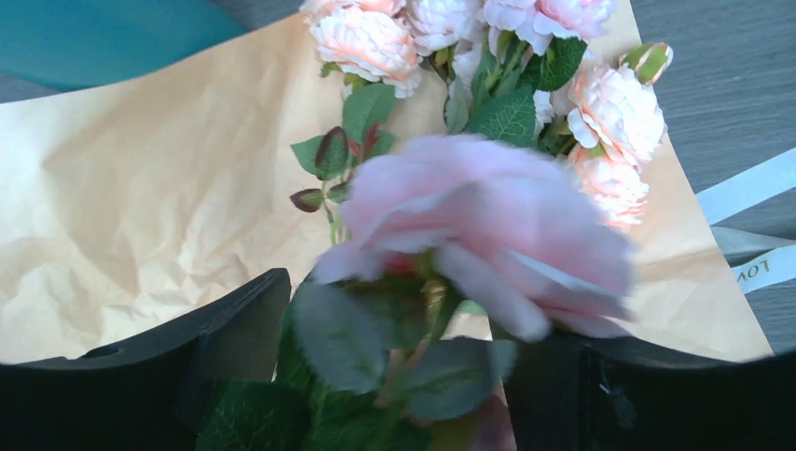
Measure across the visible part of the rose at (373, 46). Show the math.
Actual size ≈ 7.1 cm
Opposite edges: (319, 22), (420, 68)
Apparent size = √((420 − 319)² + (68 − 22)²) = 111 px
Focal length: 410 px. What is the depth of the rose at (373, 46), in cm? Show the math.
Distance = focal length × actual size / apparent size = 410 × 7.1 / 111 = 26.2 cm
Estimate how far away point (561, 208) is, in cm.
10.2
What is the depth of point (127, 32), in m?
0.22
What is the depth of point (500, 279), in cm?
10.2
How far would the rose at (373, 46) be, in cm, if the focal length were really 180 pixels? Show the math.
Distance = focal length × actual size / apparent size = 180 × 7.1 / 111 = 11.5 cm
